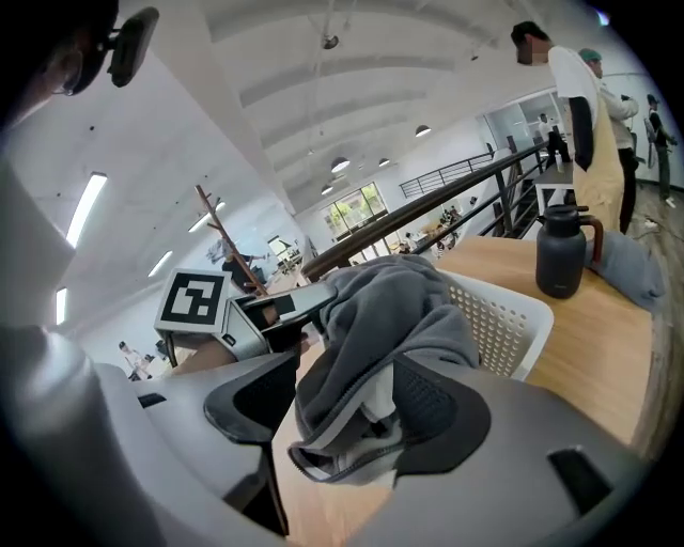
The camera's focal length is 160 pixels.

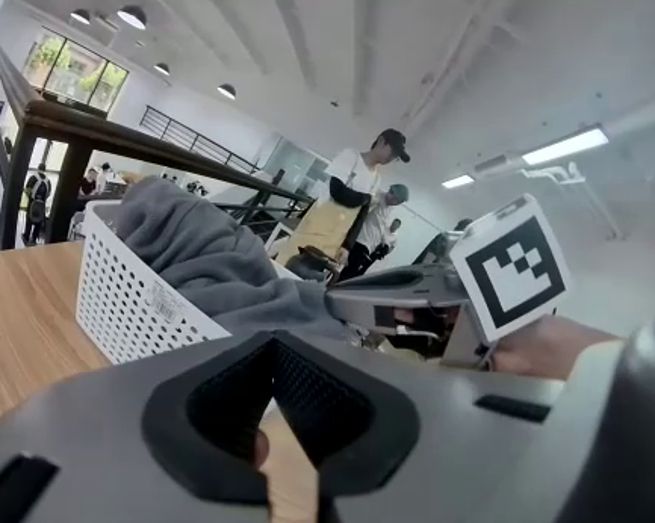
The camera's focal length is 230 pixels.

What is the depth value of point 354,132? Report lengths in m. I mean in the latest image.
approximately 5.50 metres

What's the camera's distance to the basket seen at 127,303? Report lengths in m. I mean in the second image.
approximately 0.20 metres

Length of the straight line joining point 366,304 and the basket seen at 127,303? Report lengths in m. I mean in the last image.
approximately 0.26 metres

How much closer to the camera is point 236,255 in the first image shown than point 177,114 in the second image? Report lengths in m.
3.79 metres

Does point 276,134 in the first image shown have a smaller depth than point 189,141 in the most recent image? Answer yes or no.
yes

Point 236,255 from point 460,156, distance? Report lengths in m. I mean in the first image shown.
approximately 6.40 metres

